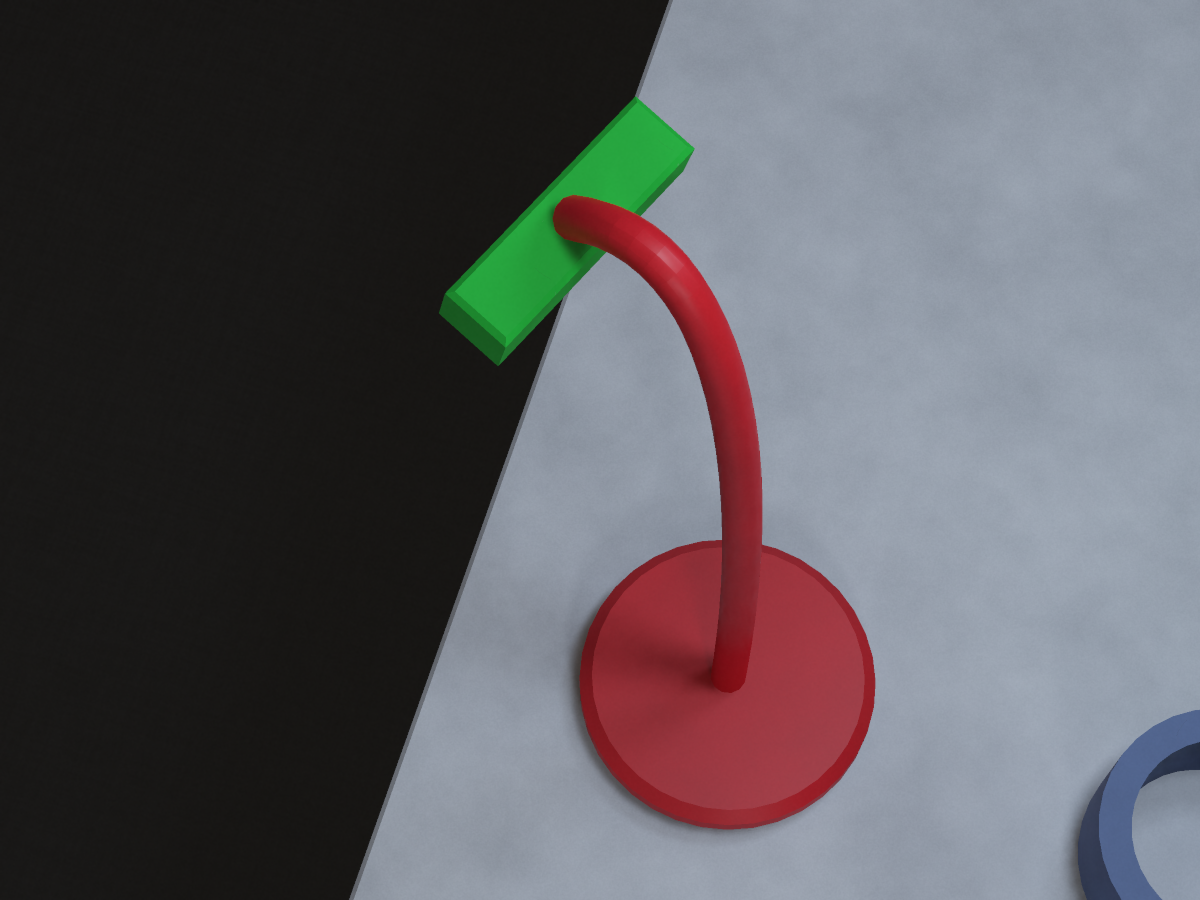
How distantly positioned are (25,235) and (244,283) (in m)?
0.176

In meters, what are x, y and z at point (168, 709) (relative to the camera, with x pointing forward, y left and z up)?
(2.047, 0.315, -0.189)

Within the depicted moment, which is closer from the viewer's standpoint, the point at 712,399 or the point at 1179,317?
the point at 712,399

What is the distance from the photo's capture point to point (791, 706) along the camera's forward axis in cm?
114.0

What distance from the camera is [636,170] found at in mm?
876

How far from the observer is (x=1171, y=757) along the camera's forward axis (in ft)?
3.657

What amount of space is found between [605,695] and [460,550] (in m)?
0.958

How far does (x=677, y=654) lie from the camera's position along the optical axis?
3.765 feet

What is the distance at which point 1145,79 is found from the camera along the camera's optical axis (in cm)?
126.5

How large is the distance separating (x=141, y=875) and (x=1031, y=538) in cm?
99.9

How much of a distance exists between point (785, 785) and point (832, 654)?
2.31 inches

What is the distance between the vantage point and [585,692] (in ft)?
3.755

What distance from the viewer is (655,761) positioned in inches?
44.55

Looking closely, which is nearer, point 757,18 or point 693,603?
point 693,603

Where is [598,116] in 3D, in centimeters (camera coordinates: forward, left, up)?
(222.3, 0.1, 26.4)

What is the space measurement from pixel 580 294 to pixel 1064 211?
0.218 meters

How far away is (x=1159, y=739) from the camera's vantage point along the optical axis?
1106 millimetres

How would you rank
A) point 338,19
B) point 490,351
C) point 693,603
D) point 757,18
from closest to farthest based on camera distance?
point 490,351 → point 693,603 → point 757,18 → point 338,19

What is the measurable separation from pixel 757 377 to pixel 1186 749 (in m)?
0.243

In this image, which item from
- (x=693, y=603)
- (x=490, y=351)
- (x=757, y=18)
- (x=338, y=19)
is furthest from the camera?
(x=338, y=19)

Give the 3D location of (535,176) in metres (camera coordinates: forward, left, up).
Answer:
(2.204, 0.051, 0.215)

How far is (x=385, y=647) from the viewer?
2.066 metres

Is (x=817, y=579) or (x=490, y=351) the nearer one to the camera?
(x=490, y=351)
